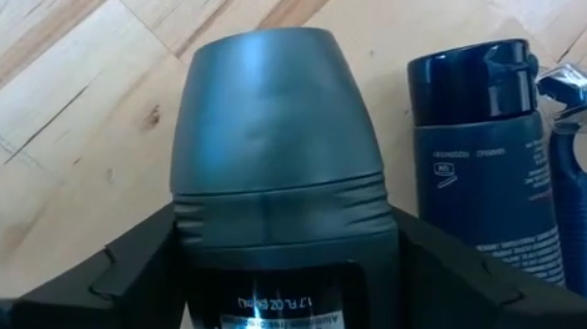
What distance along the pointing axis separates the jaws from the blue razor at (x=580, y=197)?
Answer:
Moving straight along its axis, the tool tip reaches the level of the blue razor at (x=580, y=197) after 6 millimeters.
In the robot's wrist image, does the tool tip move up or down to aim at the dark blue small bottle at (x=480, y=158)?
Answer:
In the wrist camera frame, the gripper points at the dark blue small bottle at (x=480, y=158) by going up.
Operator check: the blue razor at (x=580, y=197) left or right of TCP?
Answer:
Measured against the claw, the blue razor at (x=580, y=197) lies right.
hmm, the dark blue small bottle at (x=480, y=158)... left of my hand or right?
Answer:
To center on the dark blue small bottle at (x=480, y=158), the arm must translate right.
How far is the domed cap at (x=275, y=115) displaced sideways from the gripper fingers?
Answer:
Measured left/right from the fingertips, the domed cap at (x=275, y=115) sits 4 millimeters to the left.
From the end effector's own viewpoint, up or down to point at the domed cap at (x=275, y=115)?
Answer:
For pointing at the domed cap at (x=275, y=115), the required shift in the wrist image is up.
